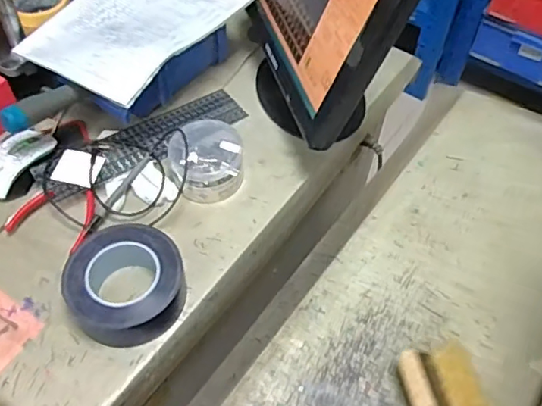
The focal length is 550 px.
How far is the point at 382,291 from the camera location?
0.677 meters

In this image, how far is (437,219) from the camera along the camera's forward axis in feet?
2.448

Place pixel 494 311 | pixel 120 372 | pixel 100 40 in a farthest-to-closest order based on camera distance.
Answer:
pixel 100 40, pixel 494 311, pixel 120 372

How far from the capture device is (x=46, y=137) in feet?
2.556

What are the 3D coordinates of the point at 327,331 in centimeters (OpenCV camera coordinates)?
(6.4, 14.7, 64.2)

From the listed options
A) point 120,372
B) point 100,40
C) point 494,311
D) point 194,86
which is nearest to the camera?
point 120,372

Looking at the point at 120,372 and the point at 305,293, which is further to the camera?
the point at 305,293

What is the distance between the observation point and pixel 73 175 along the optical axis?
72.8 cm

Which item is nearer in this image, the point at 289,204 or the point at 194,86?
the point at 289,204

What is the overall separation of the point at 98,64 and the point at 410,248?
0.467 meters

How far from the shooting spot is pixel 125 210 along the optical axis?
724mm

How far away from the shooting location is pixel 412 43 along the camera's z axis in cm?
179.1

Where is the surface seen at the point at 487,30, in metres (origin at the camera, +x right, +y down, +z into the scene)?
(0.681, -0.543, 1.746)

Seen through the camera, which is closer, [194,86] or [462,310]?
[462,310]

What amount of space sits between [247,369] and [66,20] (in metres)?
0.543

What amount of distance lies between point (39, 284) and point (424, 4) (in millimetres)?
1476

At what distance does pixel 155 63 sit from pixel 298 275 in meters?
0.327

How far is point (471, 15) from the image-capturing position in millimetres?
1736

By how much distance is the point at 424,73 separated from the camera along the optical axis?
6.346 ft

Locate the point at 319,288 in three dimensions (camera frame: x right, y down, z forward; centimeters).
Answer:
(5.8, 10.4, 67.4)

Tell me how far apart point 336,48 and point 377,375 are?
0.376 meters

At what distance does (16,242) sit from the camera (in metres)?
0.692

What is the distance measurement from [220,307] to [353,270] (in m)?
0.171
